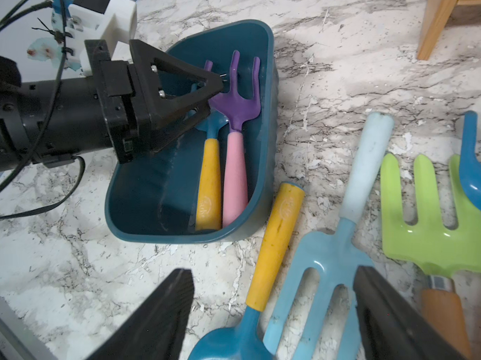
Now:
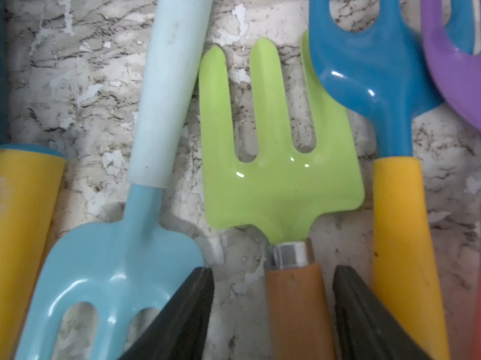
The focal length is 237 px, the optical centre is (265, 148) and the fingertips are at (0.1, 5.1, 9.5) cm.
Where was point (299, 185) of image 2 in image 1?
[444, 248]
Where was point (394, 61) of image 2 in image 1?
out of view
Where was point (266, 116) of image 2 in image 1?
[424, 203]
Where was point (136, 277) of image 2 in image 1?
[339, 267]
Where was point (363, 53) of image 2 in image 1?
out of view
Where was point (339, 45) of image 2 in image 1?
[480, 174]
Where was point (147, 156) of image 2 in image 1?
[353, 207]
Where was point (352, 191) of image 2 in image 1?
out of view
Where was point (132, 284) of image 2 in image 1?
[337, 270]
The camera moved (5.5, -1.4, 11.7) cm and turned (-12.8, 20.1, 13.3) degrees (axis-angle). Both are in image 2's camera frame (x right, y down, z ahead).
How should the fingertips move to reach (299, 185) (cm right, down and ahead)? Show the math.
Match in image 1: (444, 248)
Lens distortion: small
Corrected for the turn = (444, 248) rotated by (12.8, -20.1, -13.3) degrees = (341, 153)
Disparity in x = 341 - 299 = 42 px
Pixels from centre = 341 - 265 = 76 px
Depth = (focal length * move right - pixels from centre * move ahead) / disparity = (237 * 5.5 - 76 * 11.7) / 42 = (1303.5 - 889.2) / 42 = 414.3 / 42 = 9.9 cm
Right of the camera = (x - centre x) * depth / focal length = (299 - 265) * 9.9 / 237 = 1.4 cm
Down from the camera = (y - centre y) * depth / focal length = (185 - 148) * 9.9 / 237 = 1.5 cm
From the fingertips = (right, down, depth) - fingertips = (1.4, 1.5, 9.9) - (0.1, 5.1, 9.5) = (1.3, -3.6, 0.4) cm
If I closed now, would that point be between the fingertips? no
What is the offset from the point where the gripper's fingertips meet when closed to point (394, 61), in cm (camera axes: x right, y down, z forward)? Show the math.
Match in image 1: out of view, so can't triangulate
Depth by eye ≈ 9.7 cm
Right of the camera ≈ 5.3 cm
Down from the camera ≈ -3.3 cm
From the fingertips = (right, down, depth) - fingertips = (5.3, -3.3, 9.7) - (0.1, 5.1, 9.5) = (5.2, -8.4, 0.2) cm
If I closed now, would that point be between the fingertips? no
